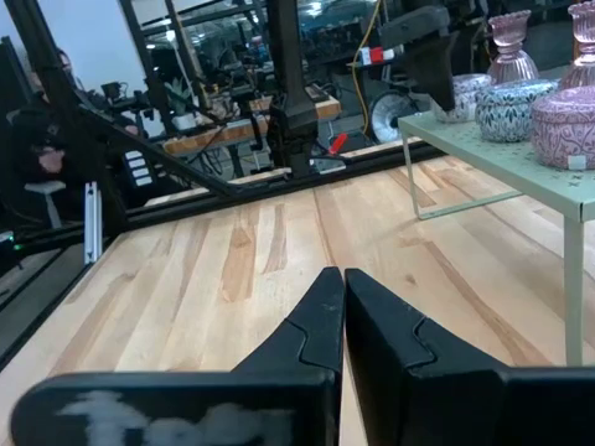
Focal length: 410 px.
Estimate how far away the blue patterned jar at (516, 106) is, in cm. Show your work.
True size ≈ 4.6 cm
Edge pixels: (516, 82), (516, 141)
Apparent size = 141 − 82 = 59 px
Depth = focal length × true size / apparent size = 410 × 4.6 / 59 = 32.0 cm
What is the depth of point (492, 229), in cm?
47.2
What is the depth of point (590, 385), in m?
0.03
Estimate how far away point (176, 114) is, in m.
2.16
